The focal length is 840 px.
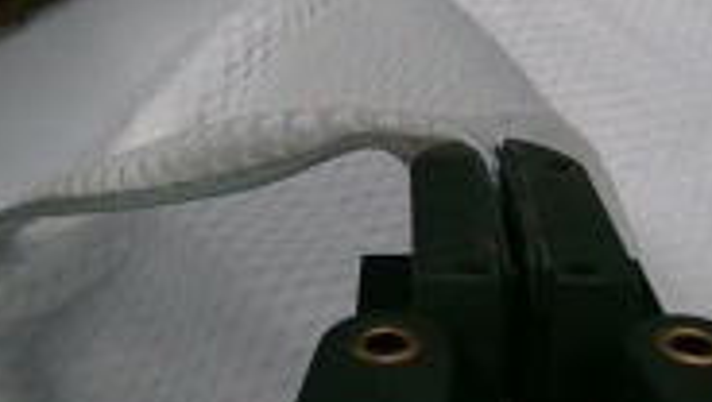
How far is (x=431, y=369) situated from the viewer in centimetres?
7.0

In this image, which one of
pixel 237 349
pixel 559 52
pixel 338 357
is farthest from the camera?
pixel 559 52

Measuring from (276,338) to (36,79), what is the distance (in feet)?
0.411

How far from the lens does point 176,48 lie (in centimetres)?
28.1

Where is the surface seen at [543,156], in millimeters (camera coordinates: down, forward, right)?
(-6, 106, 24)

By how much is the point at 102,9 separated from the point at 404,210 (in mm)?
135

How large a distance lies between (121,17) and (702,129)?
0.635 ft

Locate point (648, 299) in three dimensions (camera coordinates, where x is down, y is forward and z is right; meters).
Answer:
(0.010, 0.080, 0.028)

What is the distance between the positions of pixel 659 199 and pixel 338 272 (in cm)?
9.6

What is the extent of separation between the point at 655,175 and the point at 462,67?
0.220 feet

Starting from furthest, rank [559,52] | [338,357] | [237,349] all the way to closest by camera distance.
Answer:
[559,52]
[237,349]
[338,357]

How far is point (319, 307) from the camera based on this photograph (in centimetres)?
21.7

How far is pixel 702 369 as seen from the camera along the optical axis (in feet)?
0.221

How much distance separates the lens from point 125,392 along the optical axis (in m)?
0.215

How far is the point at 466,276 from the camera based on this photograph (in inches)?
3.19

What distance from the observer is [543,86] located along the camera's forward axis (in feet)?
0.867

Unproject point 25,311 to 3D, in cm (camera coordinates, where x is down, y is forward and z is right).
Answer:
(2.9, 22.7, -8.6)

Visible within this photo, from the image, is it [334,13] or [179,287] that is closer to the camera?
[179,287]

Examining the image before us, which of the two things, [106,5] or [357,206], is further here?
[106,5]

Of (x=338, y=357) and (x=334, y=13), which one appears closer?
(x=338, y=357)

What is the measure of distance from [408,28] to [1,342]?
14.9 centimetres

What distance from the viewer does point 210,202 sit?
0.234 metres

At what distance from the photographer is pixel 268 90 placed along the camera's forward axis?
265 mm
